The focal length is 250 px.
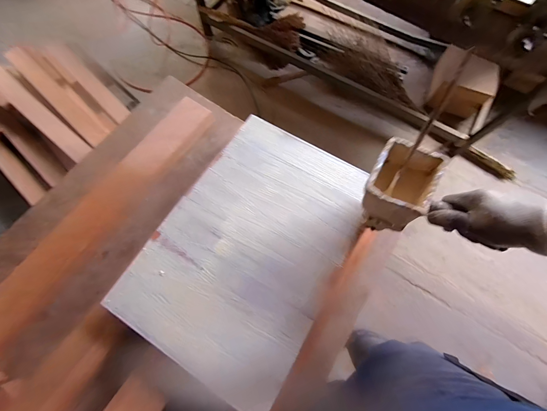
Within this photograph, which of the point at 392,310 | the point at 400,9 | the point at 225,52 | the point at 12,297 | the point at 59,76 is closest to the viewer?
the point at 12,297

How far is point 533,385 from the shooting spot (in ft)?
3.817

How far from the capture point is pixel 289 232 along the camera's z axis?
53.9 centimetres

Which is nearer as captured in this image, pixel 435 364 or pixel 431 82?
pixel 435 364

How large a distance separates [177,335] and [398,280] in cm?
119.6

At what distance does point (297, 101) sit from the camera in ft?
5.593

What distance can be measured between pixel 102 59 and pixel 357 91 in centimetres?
160.8

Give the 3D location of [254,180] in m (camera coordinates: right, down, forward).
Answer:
(-0.044, -0.058, 0.580)

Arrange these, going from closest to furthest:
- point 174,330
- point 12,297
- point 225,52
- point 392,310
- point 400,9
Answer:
point 174,330 → point 12,297 → point 400,9 → point 392,310 → point 225,52

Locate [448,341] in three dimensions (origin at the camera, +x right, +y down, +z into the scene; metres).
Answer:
(0.874, 0.682, 1.249)

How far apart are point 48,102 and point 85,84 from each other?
10.16 inches

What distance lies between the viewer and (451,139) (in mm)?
1465

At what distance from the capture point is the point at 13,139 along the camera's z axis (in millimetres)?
1258

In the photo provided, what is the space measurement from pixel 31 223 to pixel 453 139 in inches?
75.23

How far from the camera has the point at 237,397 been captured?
1.475 feet

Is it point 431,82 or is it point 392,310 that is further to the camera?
point 431,82

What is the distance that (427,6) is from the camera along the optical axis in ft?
3.145

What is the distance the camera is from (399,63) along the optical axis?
163.6 centimetres

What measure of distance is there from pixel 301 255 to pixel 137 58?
5.932ft

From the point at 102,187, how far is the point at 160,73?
1.391 meters

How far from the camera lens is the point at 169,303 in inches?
19.43

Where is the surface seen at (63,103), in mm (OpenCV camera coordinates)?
(-1025, -497, 1222)
